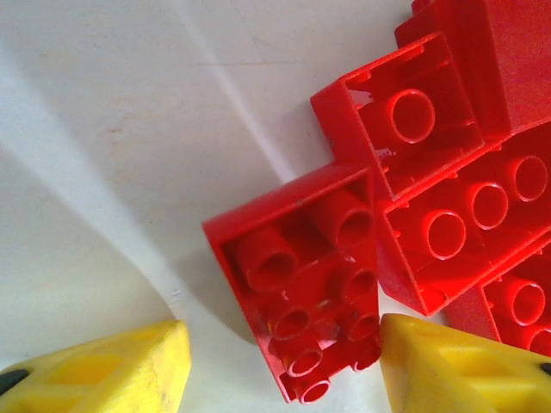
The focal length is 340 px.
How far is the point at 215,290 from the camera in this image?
3.71 inches

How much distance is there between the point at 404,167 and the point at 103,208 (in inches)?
3.04

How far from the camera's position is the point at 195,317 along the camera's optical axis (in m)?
0.093

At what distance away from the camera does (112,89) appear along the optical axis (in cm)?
8.4

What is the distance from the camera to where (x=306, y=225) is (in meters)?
0.074

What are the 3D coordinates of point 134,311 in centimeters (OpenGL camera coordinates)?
(-3.7, -2.8, -8.9)

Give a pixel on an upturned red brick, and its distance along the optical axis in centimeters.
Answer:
(297, 275), 7.0 centimeters

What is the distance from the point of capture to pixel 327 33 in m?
0.098

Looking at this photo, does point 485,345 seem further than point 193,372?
No

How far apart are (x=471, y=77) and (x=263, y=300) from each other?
0.074m

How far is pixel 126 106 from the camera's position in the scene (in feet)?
0.279

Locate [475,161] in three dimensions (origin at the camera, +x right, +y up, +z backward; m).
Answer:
(0.054, 0.012, -0.090)

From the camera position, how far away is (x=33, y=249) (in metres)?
0.081

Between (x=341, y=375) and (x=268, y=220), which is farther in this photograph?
(x=341, y=375)

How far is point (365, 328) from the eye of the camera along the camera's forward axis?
0.084 meters

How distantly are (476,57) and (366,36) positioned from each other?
0.109ft

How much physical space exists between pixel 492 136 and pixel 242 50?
6.9 centimetres
